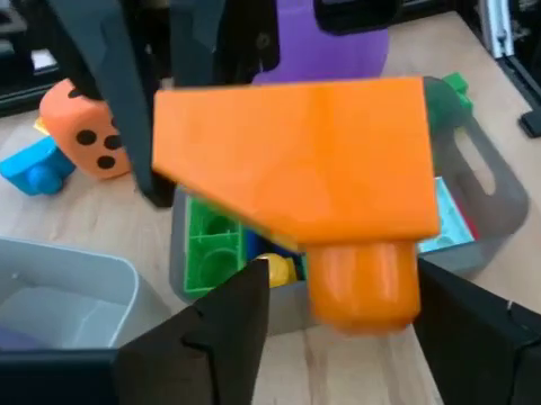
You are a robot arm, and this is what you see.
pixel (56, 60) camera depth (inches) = 4.9
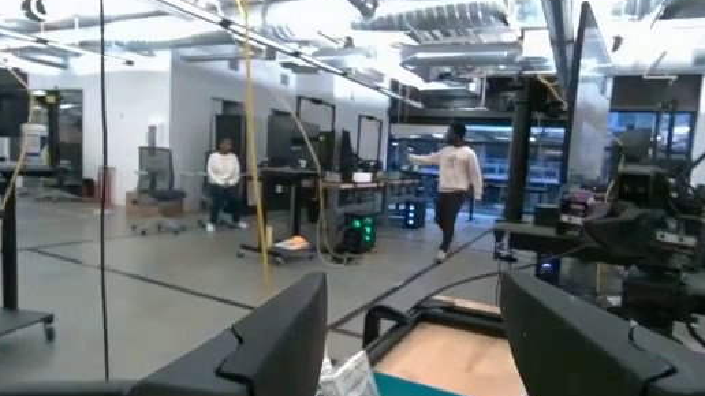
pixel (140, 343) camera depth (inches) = 101.9
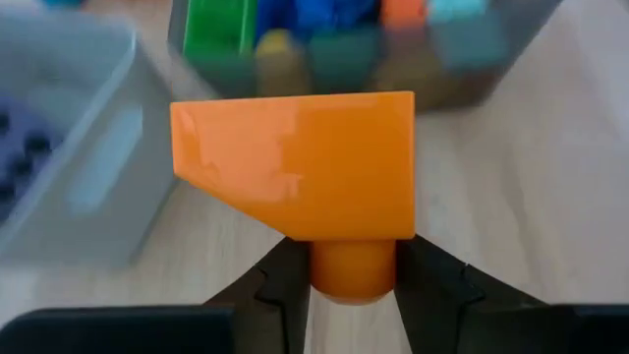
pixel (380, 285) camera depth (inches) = 3.4
